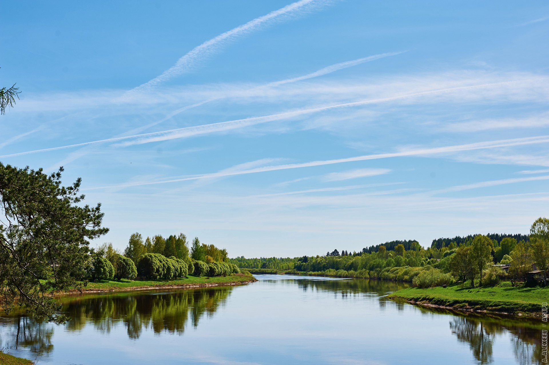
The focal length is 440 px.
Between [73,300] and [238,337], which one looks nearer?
[238,337]

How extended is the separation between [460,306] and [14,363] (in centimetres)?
5999

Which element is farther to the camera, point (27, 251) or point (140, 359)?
point (140, 359)

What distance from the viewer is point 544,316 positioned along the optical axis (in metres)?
50.8

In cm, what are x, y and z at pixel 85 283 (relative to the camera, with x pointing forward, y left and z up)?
(2350, 1018, -544)

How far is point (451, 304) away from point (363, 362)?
41216mm

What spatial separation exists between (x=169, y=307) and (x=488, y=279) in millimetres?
52590

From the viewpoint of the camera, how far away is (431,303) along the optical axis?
240 ft

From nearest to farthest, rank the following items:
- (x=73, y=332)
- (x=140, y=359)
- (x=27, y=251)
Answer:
(x=27, y=251) < (x=140, y=359) < (x=73, y=332)

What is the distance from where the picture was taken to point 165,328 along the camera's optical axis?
152 ft

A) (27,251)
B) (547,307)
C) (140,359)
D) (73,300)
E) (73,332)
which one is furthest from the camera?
(73,300)

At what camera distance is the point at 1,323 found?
42969mm

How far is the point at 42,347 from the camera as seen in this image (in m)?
34.7

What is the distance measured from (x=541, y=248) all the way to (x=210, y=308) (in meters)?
52.2

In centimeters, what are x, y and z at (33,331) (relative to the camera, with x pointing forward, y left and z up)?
(4075, 2251, -1394)

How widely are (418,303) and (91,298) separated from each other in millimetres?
55047

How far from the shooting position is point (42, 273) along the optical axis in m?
21.9

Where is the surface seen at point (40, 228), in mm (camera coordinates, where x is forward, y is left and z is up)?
(20641, 11063, -2156)

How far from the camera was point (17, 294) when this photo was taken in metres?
23.5

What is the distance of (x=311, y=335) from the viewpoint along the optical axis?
4419 centimetres

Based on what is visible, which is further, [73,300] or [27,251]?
[73,300]

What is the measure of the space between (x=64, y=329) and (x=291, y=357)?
24.3 metres

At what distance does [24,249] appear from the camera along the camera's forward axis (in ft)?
68.3
